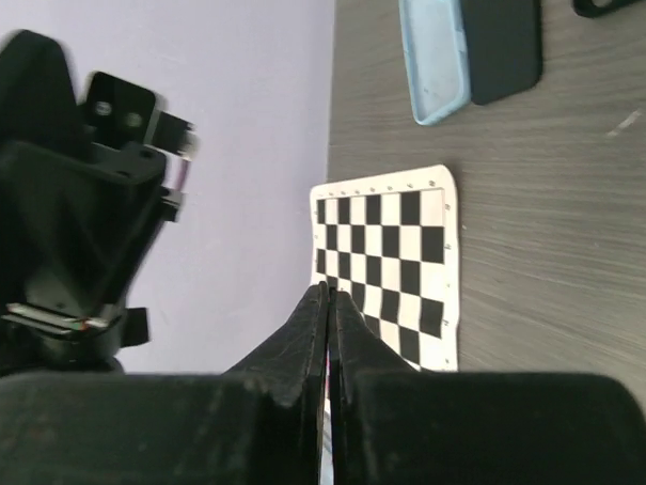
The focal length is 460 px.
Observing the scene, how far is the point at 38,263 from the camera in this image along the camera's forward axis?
0.169 meters

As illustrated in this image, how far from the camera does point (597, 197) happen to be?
0.309 metres

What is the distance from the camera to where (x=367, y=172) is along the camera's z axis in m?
0.576

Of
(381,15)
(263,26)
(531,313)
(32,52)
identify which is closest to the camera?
(32,52)

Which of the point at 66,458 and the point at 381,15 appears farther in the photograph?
the point at 381,15

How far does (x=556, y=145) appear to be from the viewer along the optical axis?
1.103ft

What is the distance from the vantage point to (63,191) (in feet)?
0.542

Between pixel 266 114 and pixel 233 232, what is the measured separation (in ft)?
0.612

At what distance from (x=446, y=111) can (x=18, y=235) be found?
0.371 meters

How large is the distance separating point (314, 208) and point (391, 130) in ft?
0.729

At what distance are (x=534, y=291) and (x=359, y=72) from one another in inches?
14.41

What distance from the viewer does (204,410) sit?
1.40 inches

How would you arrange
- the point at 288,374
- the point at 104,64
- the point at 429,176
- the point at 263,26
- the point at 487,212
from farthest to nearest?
the point at 263,26
the point at 104,64
the point at 429,176
the point at 487,212
the point at 288,374

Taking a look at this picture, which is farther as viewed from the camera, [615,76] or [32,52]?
[615,76]

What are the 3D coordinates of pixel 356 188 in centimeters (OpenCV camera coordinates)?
(4.3, -7.0, 60.0)

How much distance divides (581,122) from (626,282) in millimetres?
114

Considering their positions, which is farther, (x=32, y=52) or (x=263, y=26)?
(x=263, y=26)

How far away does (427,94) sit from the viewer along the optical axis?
46.2cm

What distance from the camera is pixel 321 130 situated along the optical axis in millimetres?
729

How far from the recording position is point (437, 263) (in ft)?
1.499

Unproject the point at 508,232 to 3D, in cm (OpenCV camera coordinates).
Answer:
(15.4, -0.8, 37.7)

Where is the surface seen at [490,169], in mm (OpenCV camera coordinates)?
(145, -63, 395)

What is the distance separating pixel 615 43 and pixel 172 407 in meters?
0.361
